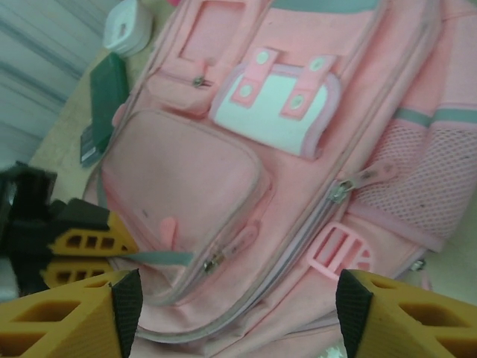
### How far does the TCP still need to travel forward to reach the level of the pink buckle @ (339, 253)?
8.0cm

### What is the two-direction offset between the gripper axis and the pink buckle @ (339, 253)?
6.5cm right, 5.8cm down

